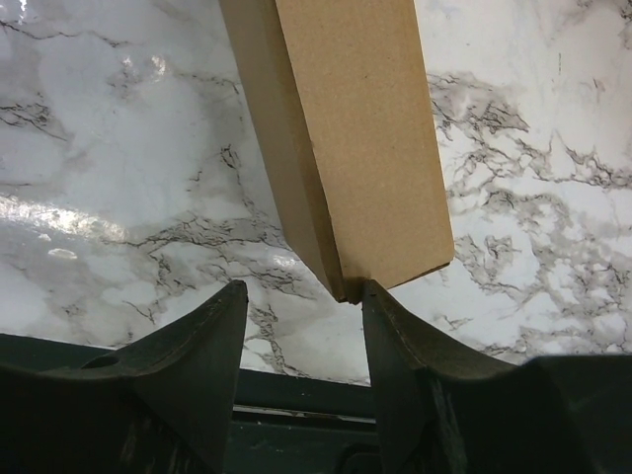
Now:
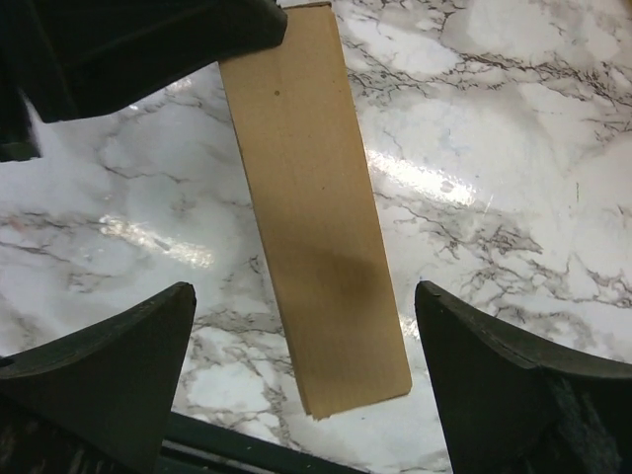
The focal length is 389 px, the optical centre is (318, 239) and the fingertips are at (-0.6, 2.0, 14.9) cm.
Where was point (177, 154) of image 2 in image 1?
[109, 6]
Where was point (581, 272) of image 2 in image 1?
[561, 150]
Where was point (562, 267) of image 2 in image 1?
[545, 145]
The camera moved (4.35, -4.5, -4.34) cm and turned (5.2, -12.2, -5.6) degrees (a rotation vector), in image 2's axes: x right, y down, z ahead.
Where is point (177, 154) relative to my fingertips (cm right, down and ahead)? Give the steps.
In image 1: (109, 6)
Lens distortion: small
Corrected for the turn = (109, 6) rotated by (-5.2, 12.2, 5.6) degrees = (232, 54)
Disparity in y = 54 − 154 = -100 px
Pixels from centre = 54 − 239 = -185 px
Depth = (focal length × move down − pixels from centre × move ahead) / disparity = (389 × (-4.5) − (-185) × (-4.34)) / (-100) = (-1750.5 − 802.9) / (-100) = -2553.4 / (-100) = 25.5 cm
Right of the camera = (x − centre x) × depth / focal length = (177 − 318) × 25.5 / 389 = -9.2 cm
Down from the camera = (y − centre y) × depth / focal length = (154 − 239) × 25.5 / 389 = -5.6 cm
From the fingertips = (right, down, depth) − fingertips = (-9.2, -5.6, 25.5) − (-0.6, 2.0, 14.9) = (-8.6, -7.6, 10.6) cm
Would the fingertips close on that exact spot? no
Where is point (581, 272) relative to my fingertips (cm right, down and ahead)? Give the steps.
In image 1: (561, 150)
Lens distortion: small
Corrected for the turn = (561, 150) rotated by (-5.2, 12.2, 5.6) degrees = (698, 206)
Disparity in x = 698 − 581 = 117 px
Pixels from centre = 698 − 318 = 380 px
Depth = (focal length × move right − pixels from centre × move ahead) / disparity = (389 × 4.35 − 380 × (-4.34)) / 117 = (1692.15 − (-1649.2)) / 117 = 3341.35 / 117 = 28.6 cm
Right of the camera ≈ 19.6 cm
Down from the camera ≈ 2.4 cm
From the fingertips = (right, down, depth) − fingertips = (19.6, 2.4, 28.6) − (-0.6, 2.0, 14.9) = (20.2, 0.4, 13.7) cm
Would the fingertips close on that exact spot? no
